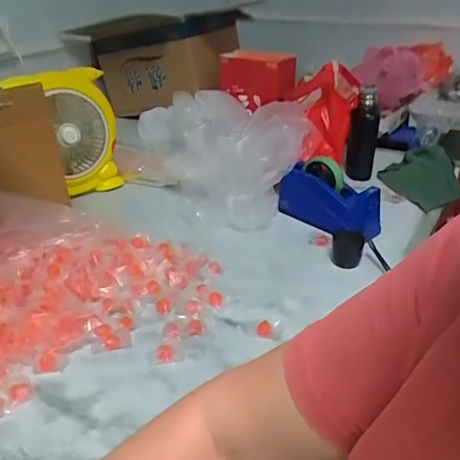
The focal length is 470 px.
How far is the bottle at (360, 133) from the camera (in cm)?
109.1
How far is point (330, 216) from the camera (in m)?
0.826
